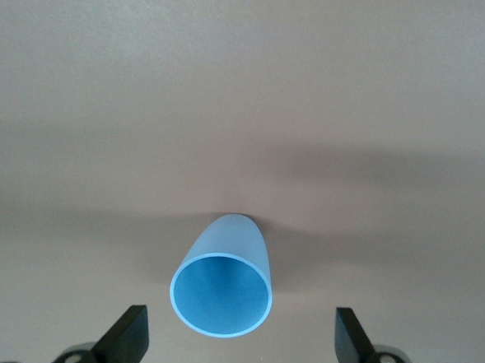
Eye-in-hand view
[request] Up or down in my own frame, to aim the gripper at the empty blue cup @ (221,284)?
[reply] Down
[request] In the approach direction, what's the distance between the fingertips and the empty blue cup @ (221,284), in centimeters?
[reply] About 14.2 centimeters
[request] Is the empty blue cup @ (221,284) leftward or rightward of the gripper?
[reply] Left
